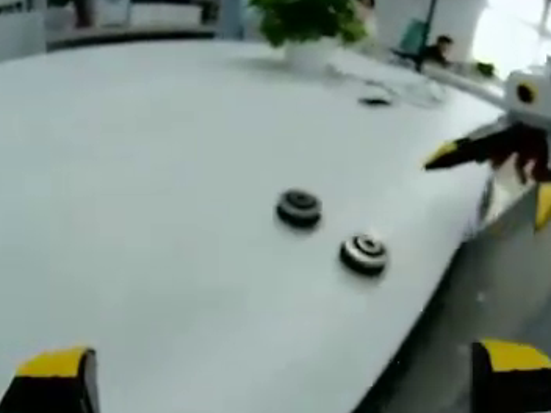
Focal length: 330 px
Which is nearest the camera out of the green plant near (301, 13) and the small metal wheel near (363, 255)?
The small metal wheel
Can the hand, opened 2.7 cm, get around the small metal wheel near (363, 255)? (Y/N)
N
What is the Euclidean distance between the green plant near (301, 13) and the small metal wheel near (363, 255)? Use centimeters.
79.0 cm
